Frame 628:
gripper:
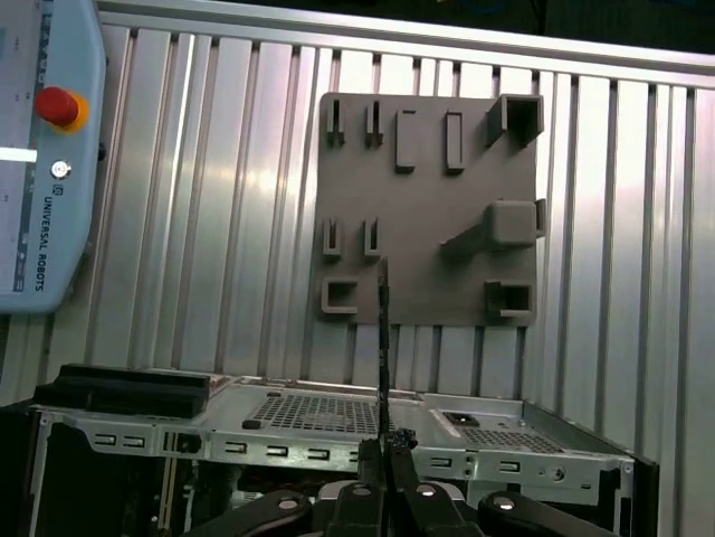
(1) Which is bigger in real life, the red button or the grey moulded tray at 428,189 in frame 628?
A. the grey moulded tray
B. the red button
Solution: A
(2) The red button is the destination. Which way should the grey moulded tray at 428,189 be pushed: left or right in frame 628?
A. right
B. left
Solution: B
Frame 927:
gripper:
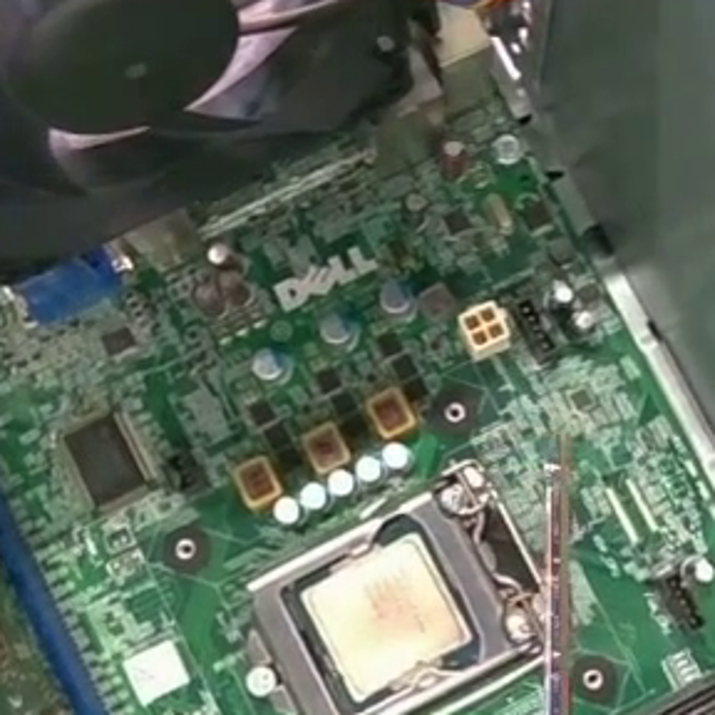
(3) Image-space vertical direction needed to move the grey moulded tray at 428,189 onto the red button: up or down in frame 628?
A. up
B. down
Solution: A
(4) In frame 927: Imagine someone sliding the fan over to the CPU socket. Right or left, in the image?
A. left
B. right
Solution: B
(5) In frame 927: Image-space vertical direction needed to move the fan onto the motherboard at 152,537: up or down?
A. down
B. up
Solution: A
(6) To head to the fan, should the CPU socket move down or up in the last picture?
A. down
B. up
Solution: B
